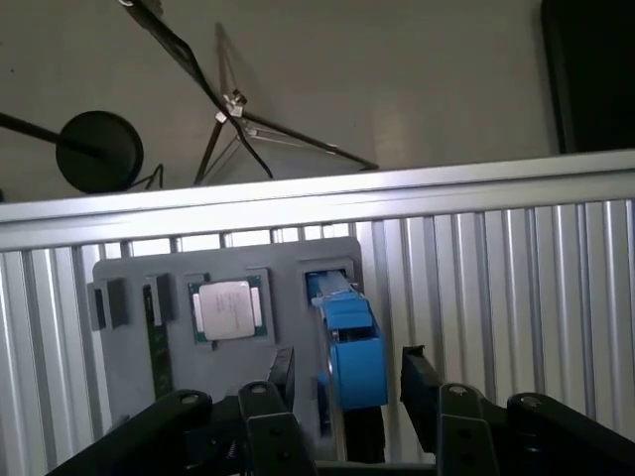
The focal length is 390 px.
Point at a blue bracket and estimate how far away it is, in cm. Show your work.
Position in the image: (355, 342)
Edge pixels: (328, 344), (379, 330)
Size in the image = sqrt((379 - 328)**2 + (344 - 330)**2) = 53 px
Physical size ~ 2.1 cm
Depth = focal length * physical size / size in the image = 390 * 2.1 / 53 = 15.5 cm
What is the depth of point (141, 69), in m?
1.16
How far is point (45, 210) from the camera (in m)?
0.31
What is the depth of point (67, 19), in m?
1.17
